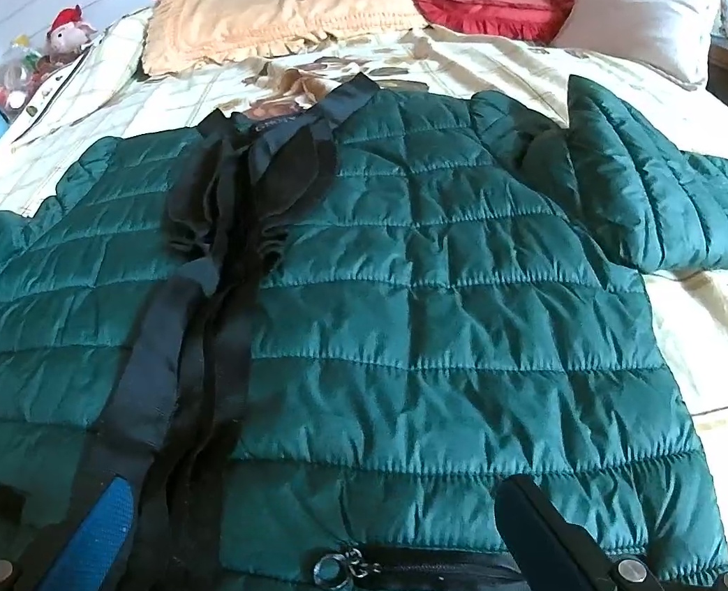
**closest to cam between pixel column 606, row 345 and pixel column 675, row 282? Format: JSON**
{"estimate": "pixel column 606, row 345"}

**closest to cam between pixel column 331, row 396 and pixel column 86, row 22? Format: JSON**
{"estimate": "pixel column 331, row 396"}

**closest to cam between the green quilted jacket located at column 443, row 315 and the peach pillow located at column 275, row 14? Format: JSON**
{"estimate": "green quilted jacket"}

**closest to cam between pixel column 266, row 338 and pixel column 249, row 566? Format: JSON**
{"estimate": "pixel column 249, row 566"}

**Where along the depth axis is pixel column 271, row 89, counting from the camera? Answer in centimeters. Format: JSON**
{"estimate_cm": 50.9}

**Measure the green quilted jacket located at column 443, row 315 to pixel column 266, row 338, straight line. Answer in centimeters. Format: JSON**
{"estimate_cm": 8.1}

